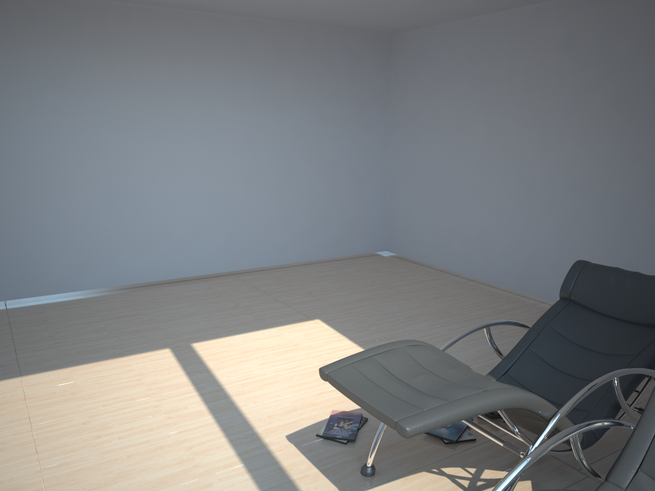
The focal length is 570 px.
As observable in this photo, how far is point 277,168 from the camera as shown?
6868 millimetres

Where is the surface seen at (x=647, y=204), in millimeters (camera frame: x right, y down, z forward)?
(2713, -350, 4807)

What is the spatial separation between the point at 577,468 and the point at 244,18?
215 inches

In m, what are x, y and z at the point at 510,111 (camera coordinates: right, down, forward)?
(1.91, -1.40, 5.92)

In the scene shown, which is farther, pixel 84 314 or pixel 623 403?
pixel 84 314

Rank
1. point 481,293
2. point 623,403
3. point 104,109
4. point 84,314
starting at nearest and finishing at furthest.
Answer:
point 623,403, point 84,314, point 104,109, point 481,293

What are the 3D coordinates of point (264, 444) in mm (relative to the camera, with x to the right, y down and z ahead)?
(-352, 1112, 3165)

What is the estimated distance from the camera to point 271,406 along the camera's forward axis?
3.59 meters

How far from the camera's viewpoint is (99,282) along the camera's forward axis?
6.00 m

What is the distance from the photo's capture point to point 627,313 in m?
3.12

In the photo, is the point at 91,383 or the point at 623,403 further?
the point at 91,383

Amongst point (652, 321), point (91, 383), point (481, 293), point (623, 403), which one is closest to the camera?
point (623, 403)

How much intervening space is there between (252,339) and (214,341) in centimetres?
31

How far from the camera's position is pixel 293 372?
4.10 meters

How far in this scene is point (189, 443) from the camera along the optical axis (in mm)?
3171

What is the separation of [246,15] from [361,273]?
3.22 metres

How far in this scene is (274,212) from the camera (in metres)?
6.95

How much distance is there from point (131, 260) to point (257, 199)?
63.3 inches

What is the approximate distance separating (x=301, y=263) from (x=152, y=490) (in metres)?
4.66

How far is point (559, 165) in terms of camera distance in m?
5.49

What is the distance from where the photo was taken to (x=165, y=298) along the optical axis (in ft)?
19.2

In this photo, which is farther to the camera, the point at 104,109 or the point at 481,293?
the point at 481,293

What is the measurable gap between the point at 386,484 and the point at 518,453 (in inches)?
30.1
